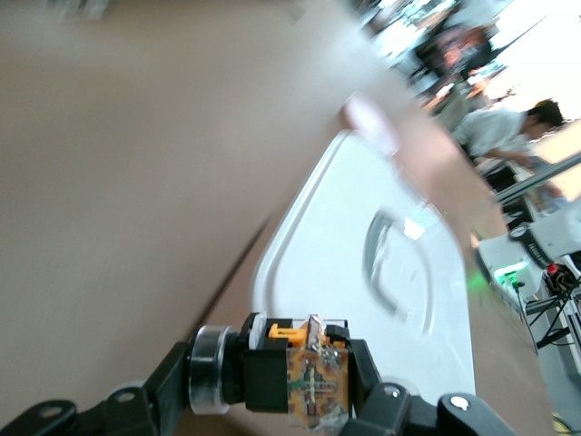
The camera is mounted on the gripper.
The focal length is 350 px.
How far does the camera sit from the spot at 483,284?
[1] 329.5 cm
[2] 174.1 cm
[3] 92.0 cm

[3]

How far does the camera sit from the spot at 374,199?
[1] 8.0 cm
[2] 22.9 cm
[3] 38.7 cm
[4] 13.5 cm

[3]

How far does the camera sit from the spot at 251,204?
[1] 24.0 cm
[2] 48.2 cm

[2]

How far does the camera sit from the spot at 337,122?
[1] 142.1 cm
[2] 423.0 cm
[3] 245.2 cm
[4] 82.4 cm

[4]

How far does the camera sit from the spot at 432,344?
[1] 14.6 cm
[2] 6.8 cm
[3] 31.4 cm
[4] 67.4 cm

[3]

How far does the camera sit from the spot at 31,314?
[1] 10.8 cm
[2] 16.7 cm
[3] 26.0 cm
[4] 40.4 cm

[3]

